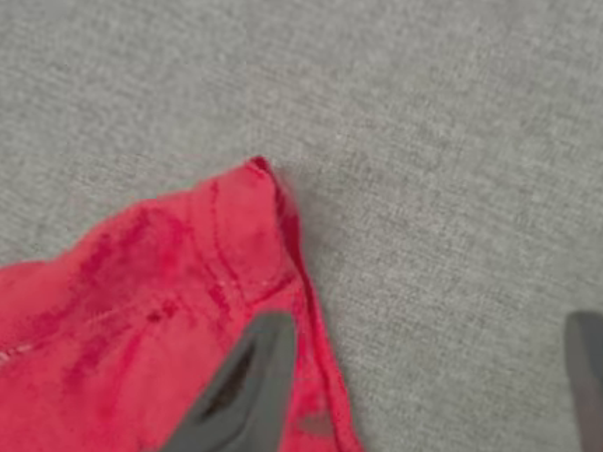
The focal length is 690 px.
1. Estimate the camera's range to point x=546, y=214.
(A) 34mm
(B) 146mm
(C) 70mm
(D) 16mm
(B)
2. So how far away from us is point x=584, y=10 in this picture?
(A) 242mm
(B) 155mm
(B)
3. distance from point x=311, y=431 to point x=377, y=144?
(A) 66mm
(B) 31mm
(A)
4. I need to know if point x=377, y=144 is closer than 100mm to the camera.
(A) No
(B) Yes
(A)
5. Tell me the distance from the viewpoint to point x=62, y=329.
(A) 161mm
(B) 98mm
(A)
